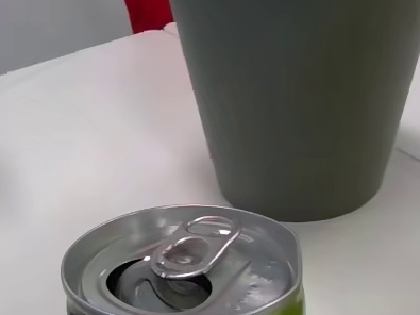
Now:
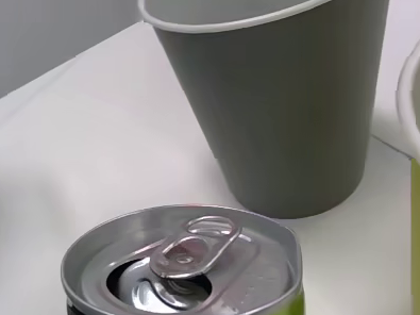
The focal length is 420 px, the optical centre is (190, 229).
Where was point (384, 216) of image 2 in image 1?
[410, 229]
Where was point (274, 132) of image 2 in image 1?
[290, 84]
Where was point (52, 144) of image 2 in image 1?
[20, 126]
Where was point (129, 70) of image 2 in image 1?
[122, 70]
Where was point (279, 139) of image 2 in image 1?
[294, 97]
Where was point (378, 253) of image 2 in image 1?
[403, 270]
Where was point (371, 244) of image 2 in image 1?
[394, 259]
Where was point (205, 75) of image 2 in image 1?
out of view
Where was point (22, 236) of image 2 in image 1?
out of view
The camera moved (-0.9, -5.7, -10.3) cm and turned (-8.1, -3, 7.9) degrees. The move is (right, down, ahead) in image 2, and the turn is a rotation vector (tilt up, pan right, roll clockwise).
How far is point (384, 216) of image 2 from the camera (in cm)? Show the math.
In image 1: (410, 229)
Lens distortion: small
With the camera's turn undone = (410, 229) rotated by (8.1, 3, -7.9) degrees = (436, 135)
Parallax in y = 135 - 216 = -81 px
Pixels from centre = 135 - 229 = -94 px
Depth = (focal length × move down - pixels from centre × move ahead) / parallax = (420 × (-5.7) - (-94) × (-10.3)) / (-81) = (-2394 - 968.2) / (-81) = -3362.2 / (-81) = 41.5 cm
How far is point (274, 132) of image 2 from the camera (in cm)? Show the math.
In image 1: (290, 84)
Lens distortion: small
With the camera's turn undone = (290, 84) rotated by (8.1, 3, -7.9) degrees = (294, -4)
Parallax in y = -4 - 132 = -136 px
Pixels from centre = -4 - 229 = -233 px
Depth = (focal length × move down - pixels from centre × move ahead) / parallax = (420 × (-5.7) - (-233) × (-10.3)) / (-136) = (-2394 - 2399.9) / (-136) = -4793.9 / (-136) = 35.2 cm
